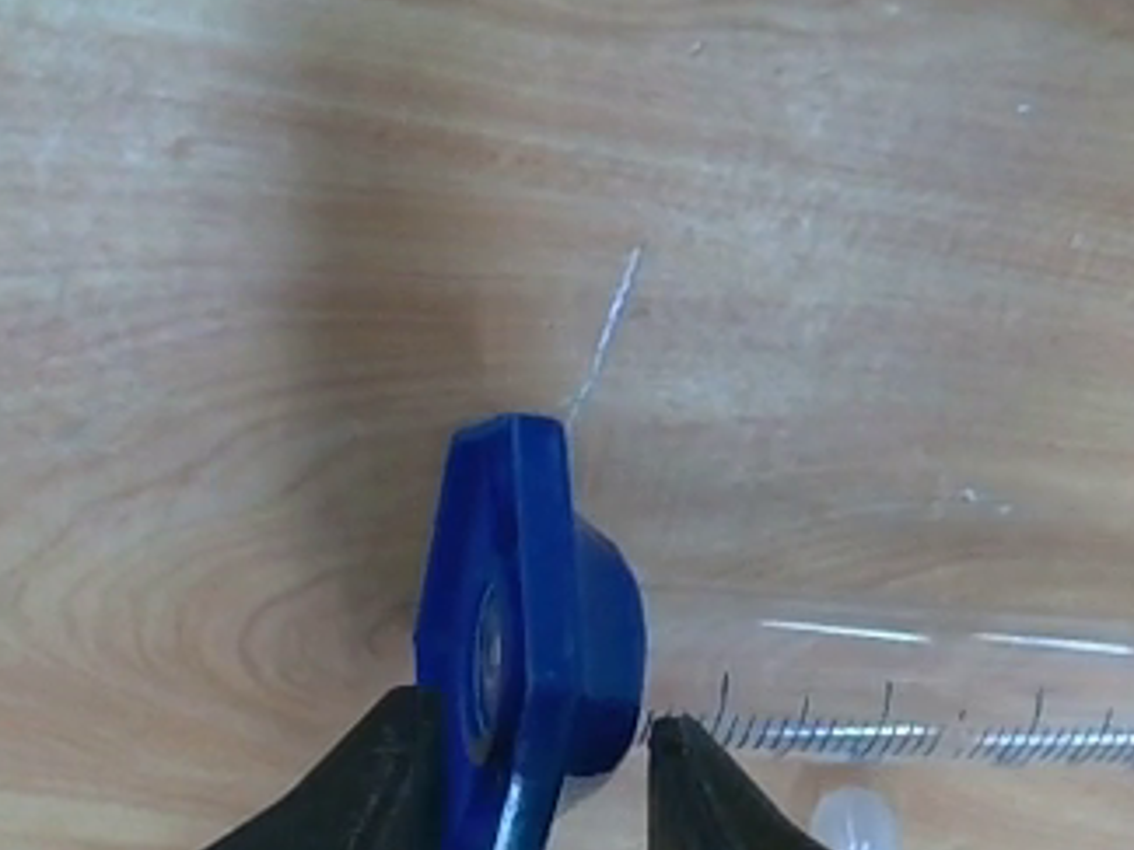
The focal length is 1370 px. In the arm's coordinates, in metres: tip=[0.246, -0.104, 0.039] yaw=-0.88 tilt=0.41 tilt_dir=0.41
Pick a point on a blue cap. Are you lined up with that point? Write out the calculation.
Blue cap: at (530, 613)
Where the gripper would land: (540, 735)
Offset right in the picture ~ -0.002 m
Offset up in the picture ~ 0.020 m
Picture right, in the arm's axes = (cos(yaw), sin(yaw)) = (cos(-0.88), sin(-0.88)) = (0.637, -0.771)
Picture up, in the arm's axes = (-sin(yaw), cos(yaw)) = (0.771, 0.637)
Move = offset right * picture right + offset up * picture up = -0.002 * (0.637, -0.771) + 0.020 * (0.771, 0.637) = (0.014, 0.014) m
Target = tip + move = (0.246, -0.104) + (0.014, 0.014) = (0.260, -0.090) m
Length of the move = sqrt(0.014**2 + 0.014**2) = 0.01980 m
Lined up (within 0.02 m)? 0.01980 < 0.02, so yes
